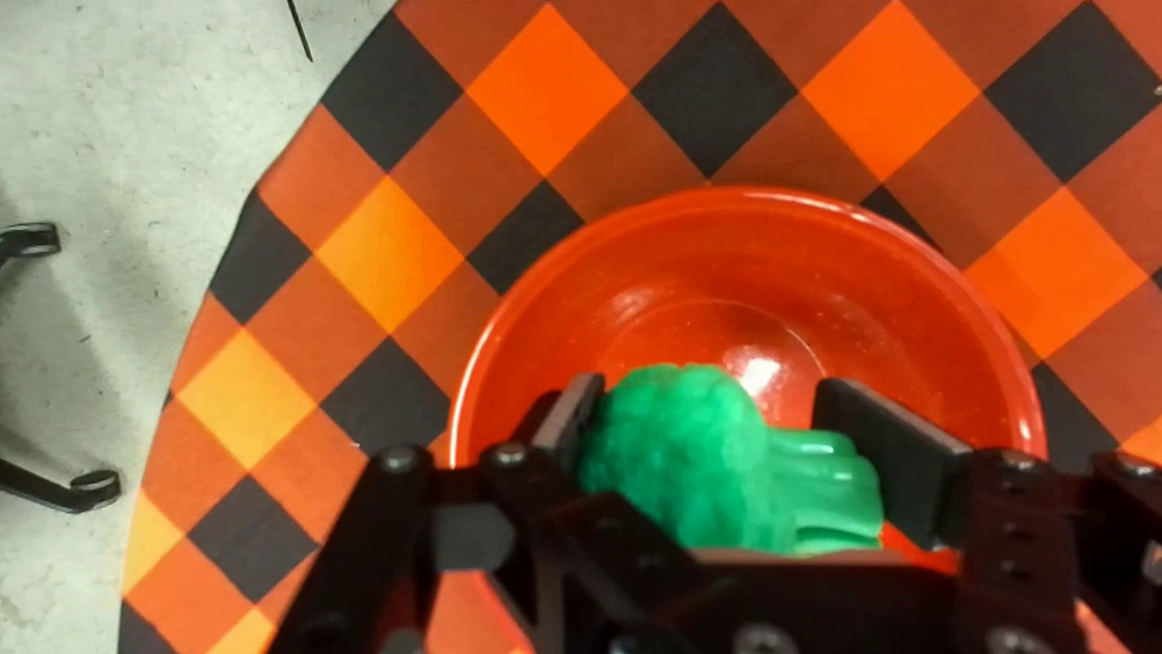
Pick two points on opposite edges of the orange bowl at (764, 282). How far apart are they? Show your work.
Physical size: about 14.3 cm
Edges: (486, 327), (999, 320)
Size in pixels = sqrt((999 - 486)^2 + (327 - 320)^2) = 513 px
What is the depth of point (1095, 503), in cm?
11.0
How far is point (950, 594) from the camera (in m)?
0.083
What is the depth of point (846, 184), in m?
0.226
